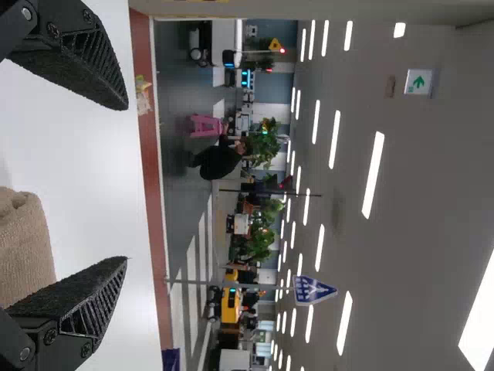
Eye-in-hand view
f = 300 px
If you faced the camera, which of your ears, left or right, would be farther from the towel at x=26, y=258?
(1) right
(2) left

(2) left

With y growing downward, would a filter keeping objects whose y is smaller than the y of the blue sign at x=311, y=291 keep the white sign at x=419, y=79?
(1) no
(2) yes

(2) yes

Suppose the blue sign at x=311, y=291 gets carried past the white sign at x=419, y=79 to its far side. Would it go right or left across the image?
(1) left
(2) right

(2) right

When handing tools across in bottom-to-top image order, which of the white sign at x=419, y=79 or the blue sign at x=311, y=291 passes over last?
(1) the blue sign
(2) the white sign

(2) the white sign

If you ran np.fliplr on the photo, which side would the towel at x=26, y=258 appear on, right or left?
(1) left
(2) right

(2) right

